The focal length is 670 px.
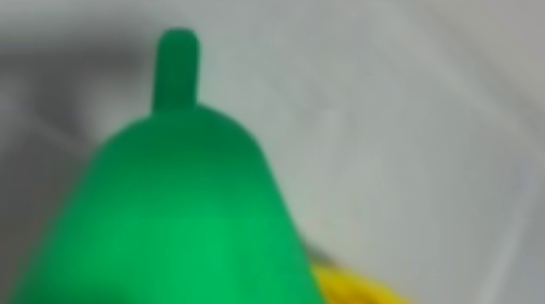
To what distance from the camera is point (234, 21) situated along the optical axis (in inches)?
15.37

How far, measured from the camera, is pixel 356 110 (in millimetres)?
421

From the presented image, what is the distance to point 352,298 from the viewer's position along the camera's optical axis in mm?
309

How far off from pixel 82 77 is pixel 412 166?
22.0 cm

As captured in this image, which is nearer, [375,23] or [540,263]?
[375,23]

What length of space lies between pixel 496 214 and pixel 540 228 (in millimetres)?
52

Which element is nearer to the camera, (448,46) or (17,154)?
(17,154)

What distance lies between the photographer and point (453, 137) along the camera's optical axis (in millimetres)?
455

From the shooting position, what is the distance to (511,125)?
0.482 metres

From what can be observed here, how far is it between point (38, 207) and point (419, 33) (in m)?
0.278

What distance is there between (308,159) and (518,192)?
0.185 meters

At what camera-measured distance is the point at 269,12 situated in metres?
0.401

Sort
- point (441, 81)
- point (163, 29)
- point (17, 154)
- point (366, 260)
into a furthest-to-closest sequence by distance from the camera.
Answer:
point (441, 81)
point (366, 260)
point (163, 29)
point (17, 154)

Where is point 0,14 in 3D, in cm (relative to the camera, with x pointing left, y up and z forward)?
(14.4, 7.7, 33.1)

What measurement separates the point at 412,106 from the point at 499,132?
0.276 feet

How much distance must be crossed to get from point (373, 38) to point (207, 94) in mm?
125

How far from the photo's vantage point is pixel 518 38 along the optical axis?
0.455m

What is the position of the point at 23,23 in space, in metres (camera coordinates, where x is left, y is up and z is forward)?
(0.132, 0.072, 0.336)

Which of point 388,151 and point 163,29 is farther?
point 388,151

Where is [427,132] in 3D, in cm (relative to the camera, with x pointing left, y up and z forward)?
(-10.6, 1.4, 44.6)

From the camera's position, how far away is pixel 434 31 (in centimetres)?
45.7

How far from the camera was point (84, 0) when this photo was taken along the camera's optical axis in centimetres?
35.2

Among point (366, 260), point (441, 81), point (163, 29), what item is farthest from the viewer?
point (441, 81)
